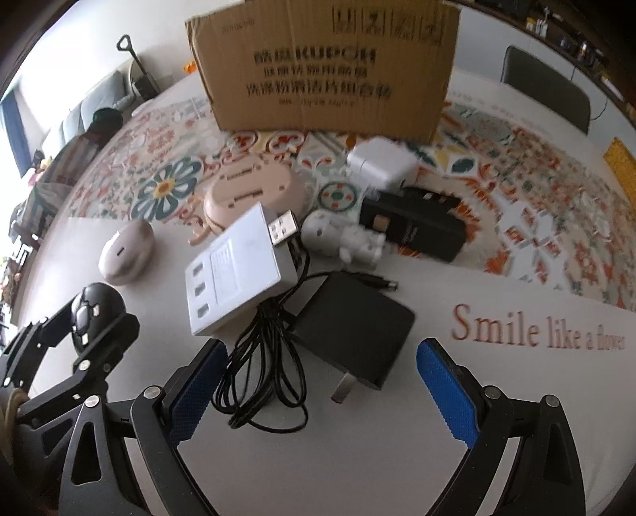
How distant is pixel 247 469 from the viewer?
0.10 m

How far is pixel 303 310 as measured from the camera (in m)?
0.12

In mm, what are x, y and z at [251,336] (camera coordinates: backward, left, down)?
(-122, 37, 33)

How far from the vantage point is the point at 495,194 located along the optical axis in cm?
17.7

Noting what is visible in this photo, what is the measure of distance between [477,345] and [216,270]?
16.3 cm

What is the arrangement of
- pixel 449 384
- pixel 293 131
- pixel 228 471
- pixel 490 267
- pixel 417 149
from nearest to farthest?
1. pixel 449 384
2. pixel 228 471
3. pixel 490 267
4. pixel 417 149
5. pixel 293 131

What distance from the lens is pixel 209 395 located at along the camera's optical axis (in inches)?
3.45

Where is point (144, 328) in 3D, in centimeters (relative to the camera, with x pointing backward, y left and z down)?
(-14.6, 13.3, 4.1)

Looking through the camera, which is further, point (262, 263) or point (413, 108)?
point (413, 108)

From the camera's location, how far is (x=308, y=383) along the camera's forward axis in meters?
0.13

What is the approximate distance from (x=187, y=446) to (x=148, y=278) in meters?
0.13

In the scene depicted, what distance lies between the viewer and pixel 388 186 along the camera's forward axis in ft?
0.50

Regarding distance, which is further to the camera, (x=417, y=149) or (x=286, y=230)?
(x=417, y=149)

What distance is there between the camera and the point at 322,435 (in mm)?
114

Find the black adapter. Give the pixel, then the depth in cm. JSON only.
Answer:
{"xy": [353, 333], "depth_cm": 11.1}

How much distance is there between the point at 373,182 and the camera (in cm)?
16.1

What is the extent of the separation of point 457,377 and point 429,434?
0.06 m

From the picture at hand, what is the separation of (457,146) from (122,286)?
1.166ft
